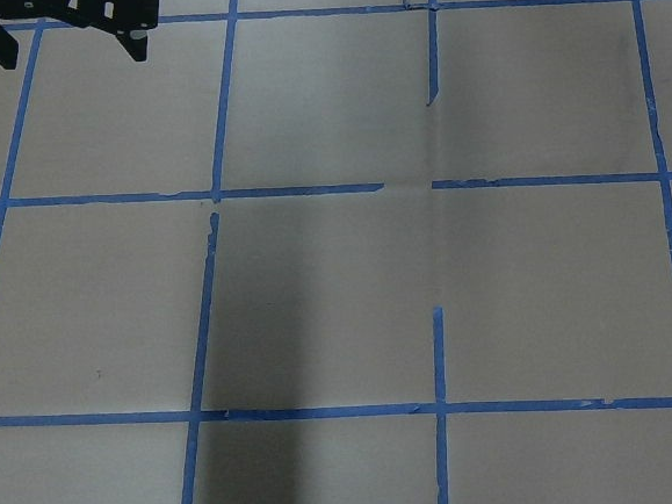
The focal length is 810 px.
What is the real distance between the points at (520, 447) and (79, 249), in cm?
50.8
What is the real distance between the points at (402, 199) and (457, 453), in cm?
27.0
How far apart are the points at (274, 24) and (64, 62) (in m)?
0.259
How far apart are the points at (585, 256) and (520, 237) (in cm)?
7.0
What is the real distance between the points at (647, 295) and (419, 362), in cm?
24.1
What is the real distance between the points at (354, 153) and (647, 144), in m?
0.323
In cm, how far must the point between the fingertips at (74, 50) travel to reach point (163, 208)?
35.4
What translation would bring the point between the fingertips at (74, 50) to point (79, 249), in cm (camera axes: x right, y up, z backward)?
-12.7, -15.8, -31.1
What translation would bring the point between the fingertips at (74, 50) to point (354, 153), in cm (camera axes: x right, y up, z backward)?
16.8, -5.3, -34.2
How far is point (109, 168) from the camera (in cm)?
91.4
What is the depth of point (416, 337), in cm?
81.7
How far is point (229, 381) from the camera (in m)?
0.805
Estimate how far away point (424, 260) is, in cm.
85.2
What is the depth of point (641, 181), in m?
0.871
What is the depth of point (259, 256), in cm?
86.2
